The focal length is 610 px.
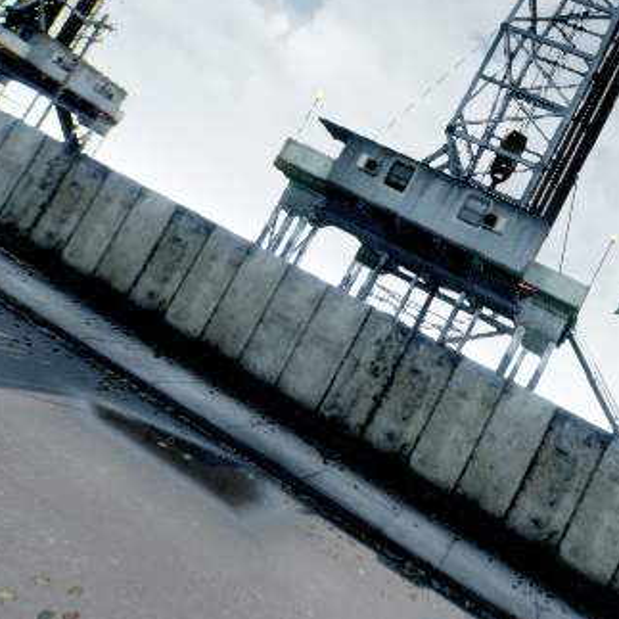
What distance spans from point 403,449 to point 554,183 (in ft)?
43.6

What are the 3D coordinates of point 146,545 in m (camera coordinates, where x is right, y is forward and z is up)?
(-1.77, 7.71, -2.67)

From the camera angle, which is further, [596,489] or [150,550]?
[596,489]

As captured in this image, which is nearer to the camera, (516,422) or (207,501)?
(207,501)

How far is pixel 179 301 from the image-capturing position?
16715 mm

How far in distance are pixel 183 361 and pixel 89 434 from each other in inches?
246

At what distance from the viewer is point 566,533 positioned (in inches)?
499

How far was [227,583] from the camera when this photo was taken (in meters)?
7.68

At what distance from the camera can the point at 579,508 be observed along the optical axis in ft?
41.5

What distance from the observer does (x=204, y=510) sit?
9.24 m

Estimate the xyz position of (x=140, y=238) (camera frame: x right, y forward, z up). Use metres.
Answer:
(-4.34, 17.39, 1.96)

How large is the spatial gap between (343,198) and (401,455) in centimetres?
973

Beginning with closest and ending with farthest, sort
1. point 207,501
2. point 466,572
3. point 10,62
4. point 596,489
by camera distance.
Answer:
point 207,501 → point 466,572 → point 596,489 → point 10,62

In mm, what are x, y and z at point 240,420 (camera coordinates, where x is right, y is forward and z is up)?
(-1329, 13674, -2310)

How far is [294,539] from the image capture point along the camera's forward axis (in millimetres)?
9684

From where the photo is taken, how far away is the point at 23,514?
285 inches

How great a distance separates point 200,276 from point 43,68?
81.2ft

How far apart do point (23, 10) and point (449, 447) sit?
37.6 m

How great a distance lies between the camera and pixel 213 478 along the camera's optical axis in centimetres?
1054

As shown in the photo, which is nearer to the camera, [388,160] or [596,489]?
[596,489]

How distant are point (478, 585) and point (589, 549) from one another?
338cm

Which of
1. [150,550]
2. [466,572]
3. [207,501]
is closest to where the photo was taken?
[150,550]

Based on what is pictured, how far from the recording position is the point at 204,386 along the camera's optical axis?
15.0 meters
